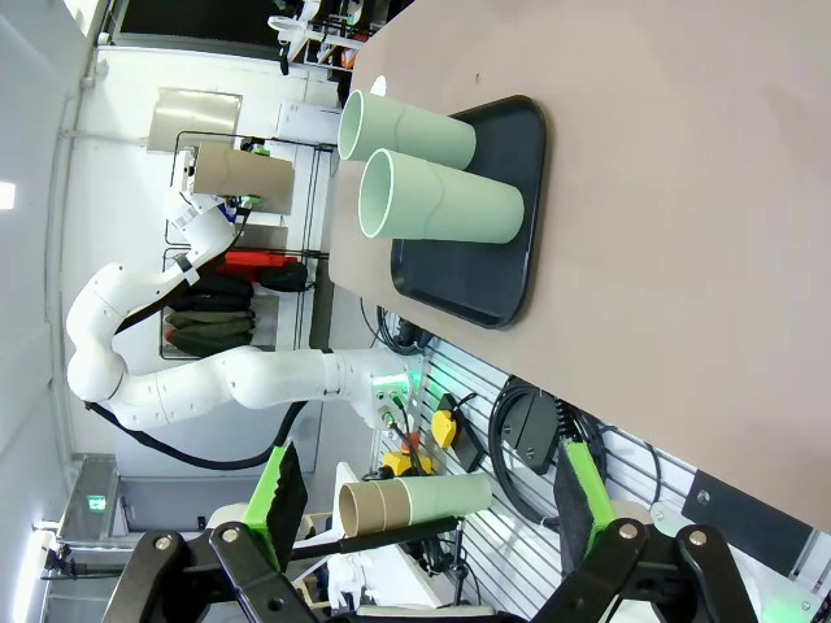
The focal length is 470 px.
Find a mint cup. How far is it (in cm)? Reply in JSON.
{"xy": [413, 197], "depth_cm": 41.5}
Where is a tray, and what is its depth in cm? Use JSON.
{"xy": [474, 282], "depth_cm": 56.9}
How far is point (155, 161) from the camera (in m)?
3.549
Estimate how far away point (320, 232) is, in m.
4.359
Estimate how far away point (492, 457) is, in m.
0.735
